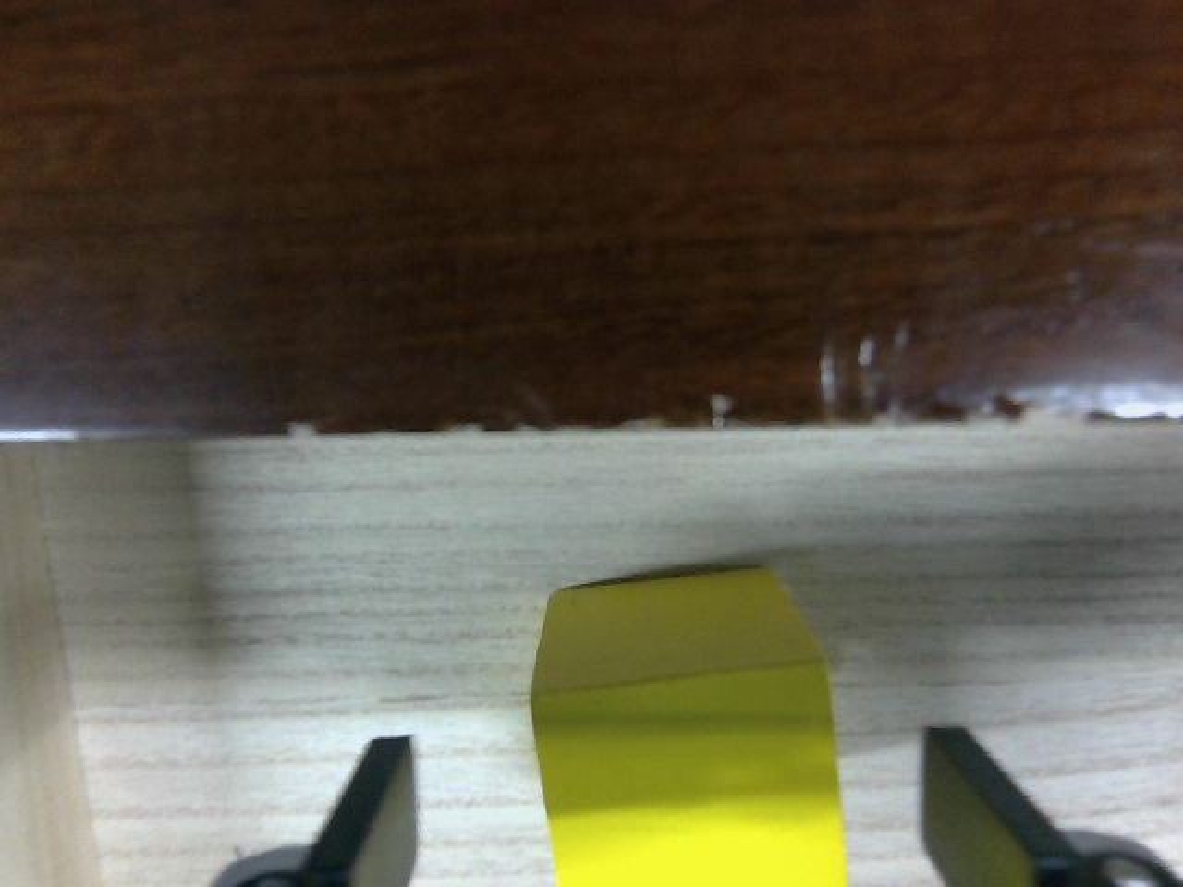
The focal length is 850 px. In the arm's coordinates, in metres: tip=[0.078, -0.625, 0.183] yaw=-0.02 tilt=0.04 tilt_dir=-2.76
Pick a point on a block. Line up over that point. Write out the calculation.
Block: at (684, 741)
Spot straight below the gripper: (662, 753)
Gap right in the picture: about 0.003 m
Gap up in the picture: about 0.016 m
Picture right, in the arm's axes = (cos(yaw), sin(yaw)) = (cos(-0.02), sin(-0.02)) = (1.000, -0.020)
Picture up, in the arm's axes = (-sin(yaw), cos(yaw)) = (0.020, 1.000)
Move = gap right * picture right + gap up * picture up = 0.003 * (1.000, -0.020) + 0.016 * (0.020, 1.000) = (0.003, 0.016) m
New position = tip + move = (0.078, -0.625) + (0.003, 0.016) = (0.081, -0.609) m
Length of the move = sqrt(0.003^2 + 0.016^2) = 0.016 m
Lined up to begin with (within 0.02 m)? 0.016 < 0.02, so yes
